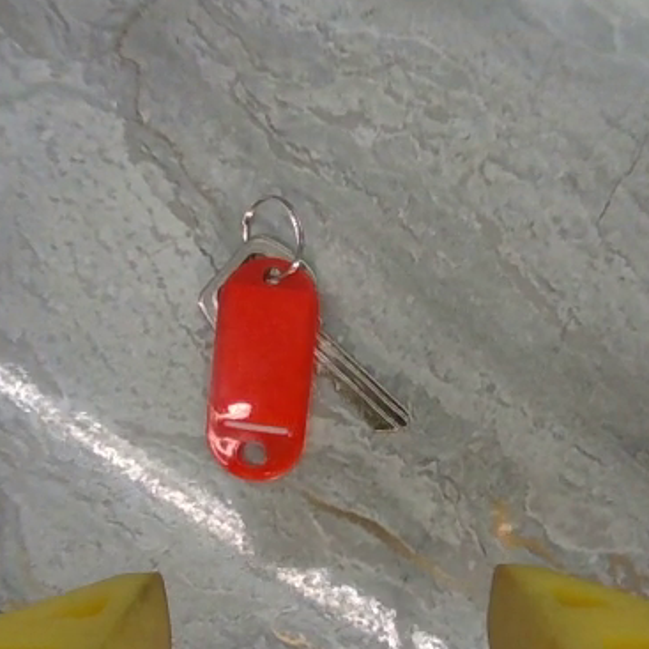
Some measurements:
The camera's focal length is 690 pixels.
which way from the red plastic tag at (264, 368) is the gripper in the image, left or right? Format: JSON
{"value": "right"}
Is the keys at (359, 386) offset from the gripper's forward axis by more than 0.7 in? Format: JSON
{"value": false}
Is 6.1 in of forward travel too little to carry the fingertips to the point where they line up with the keys at (359, 386)? Format: JSON
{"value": false}
